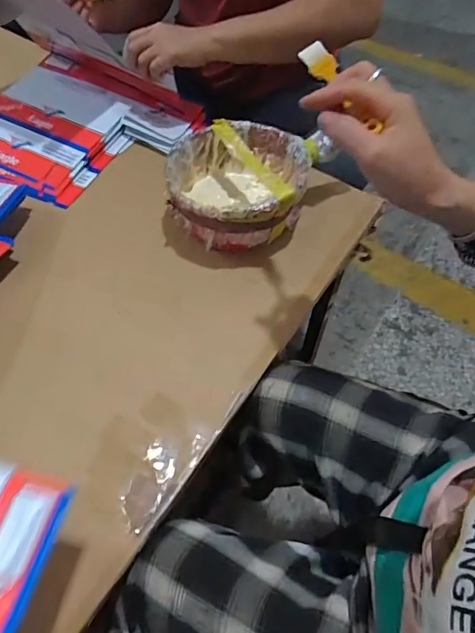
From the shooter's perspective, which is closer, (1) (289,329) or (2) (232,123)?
(1) (289,329)

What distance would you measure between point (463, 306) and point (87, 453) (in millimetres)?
1440

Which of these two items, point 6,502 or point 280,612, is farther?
point 280,612

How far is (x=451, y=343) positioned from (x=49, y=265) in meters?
1.28

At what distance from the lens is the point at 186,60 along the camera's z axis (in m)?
0.68

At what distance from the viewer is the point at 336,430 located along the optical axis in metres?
0.51

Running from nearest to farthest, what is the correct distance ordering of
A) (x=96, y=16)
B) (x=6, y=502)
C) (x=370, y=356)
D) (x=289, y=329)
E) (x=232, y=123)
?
1. (x=6, y=502)
2. (x=289, y=329)
3. (x=232, y=123)
4. (x=96, y=16)
5. (x=370, y=356)

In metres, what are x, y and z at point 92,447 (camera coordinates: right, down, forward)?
(-0.155, 0.138, 0.481)

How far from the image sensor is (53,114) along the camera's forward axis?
0.77 metres

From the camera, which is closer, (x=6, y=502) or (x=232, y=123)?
(x=6, y=502)

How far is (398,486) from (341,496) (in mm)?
72

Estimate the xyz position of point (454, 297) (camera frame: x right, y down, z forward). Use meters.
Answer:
(0.742, -0.072, 1.575)

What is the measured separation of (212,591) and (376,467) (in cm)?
21.0

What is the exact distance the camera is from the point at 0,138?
766mm

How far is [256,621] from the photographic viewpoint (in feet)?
1.36

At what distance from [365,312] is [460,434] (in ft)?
3.28

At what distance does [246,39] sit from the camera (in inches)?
25.55

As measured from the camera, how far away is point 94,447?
0.48 meters

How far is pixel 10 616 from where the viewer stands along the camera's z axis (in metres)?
0.31

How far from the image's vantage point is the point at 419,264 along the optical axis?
1595 mm

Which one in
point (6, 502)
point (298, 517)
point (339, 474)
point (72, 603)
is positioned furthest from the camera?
point (298, 517)

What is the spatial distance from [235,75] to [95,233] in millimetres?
468

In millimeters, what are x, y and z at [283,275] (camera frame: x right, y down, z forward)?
(64, -61, 636)
